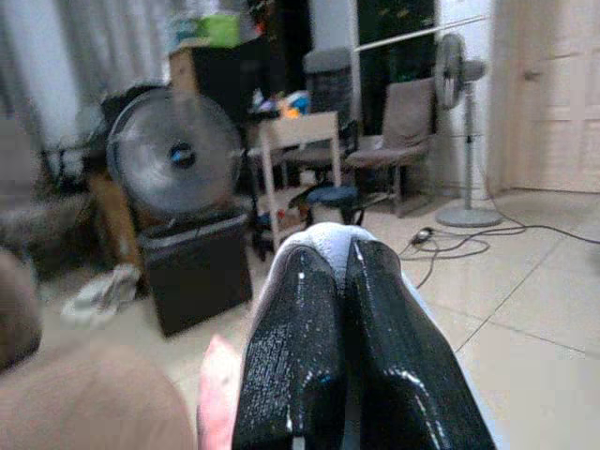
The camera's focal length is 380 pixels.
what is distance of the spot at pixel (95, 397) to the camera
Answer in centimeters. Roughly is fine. 51 centimeters
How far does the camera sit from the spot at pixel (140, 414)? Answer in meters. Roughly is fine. 0.48 meters
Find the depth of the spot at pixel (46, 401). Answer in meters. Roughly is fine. 0.50 meters
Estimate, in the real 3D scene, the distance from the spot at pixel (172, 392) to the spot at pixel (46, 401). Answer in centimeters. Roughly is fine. 16 centimeters
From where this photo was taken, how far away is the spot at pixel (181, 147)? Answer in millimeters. 1325 millimeters
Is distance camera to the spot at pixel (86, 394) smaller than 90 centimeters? Yes
